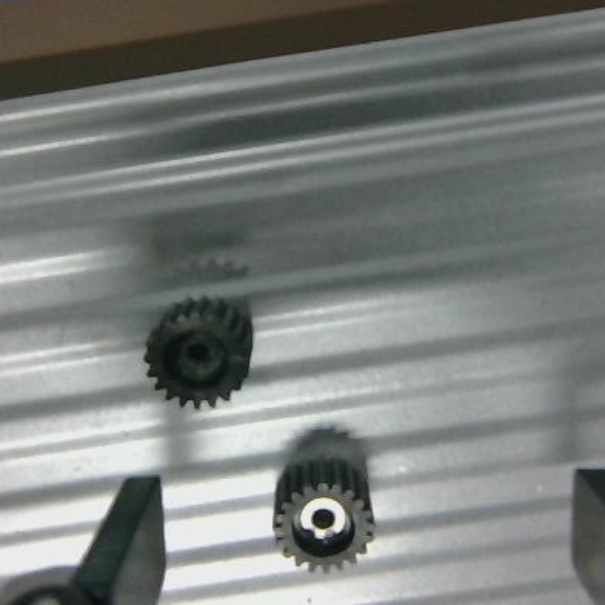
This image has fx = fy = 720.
From the camera, how far is the ribbed metal tray? Measured from the camera, the ribbed metal tray is 0.149m away.
Does the dark-bored gear at (197, 351) fit in 0.01m of space side to side? nope
What is the distance between the ribbed metal tray at (508, 174) and the bearing gear at (324, 521), measured point to point? The distance from the ribbed metal tray to the bearing gear at (324, 521) is 0.082m.
What distance separates the dark-bored gear at (197, 351) from the camera? In this image, the depth of the dark-bored gear at (197, 351) is roughly 0.144m.
